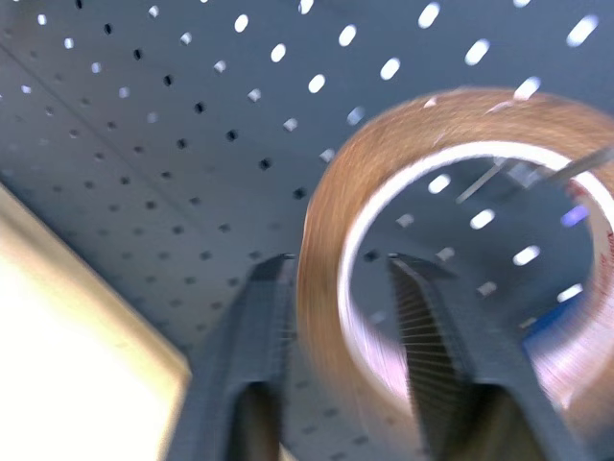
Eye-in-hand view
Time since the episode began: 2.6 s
[request] Which lies at the greater depth: the point at 27,327 or the point at 268,235?
[reply] The point at 27,327
[request] Checking: how far is the point at 34,227 from my camera right now? Measure in inches.
[reply] Approximately 11 inches
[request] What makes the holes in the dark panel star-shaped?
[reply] They aren't star-shaped; they're plain small holes.
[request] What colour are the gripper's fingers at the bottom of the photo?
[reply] The gripper's fingers are dark grey to black.
[request] which is deeper the point at 315,445 or the point at 411,267
[reply] The point at 315,445
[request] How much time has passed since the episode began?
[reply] 2.6 seconds have passed since the episode began.
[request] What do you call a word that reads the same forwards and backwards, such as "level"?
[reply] A palindrome
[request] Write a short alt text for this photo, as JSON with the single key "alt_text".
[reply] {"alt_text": "A roll of brown tape in front of a dark perforated panel, with gripper fingers reaching toward it"}
[request] How far does the camera sit from the tape at 320,231? Measure in inches.
[reply] Approximately 4 inches
